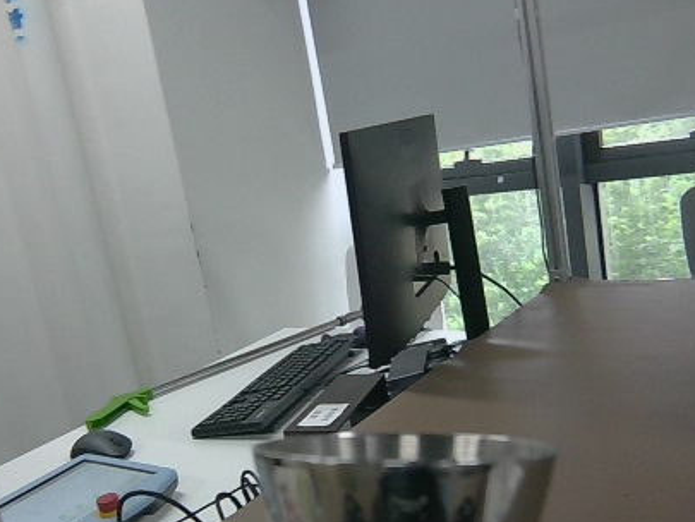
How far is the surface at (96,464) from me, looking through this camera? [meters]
About 1.174m.

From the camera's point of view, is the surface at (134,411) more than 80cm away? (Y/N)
Y.

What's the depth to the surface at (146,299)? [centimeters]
About 266.6cm.

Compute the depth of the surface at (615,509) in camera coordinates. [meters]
About 0.681m.

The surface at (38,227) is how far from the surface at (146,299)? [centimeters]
About 44.2cm.

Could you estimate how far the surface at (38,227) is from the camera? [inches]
About 105.9in.

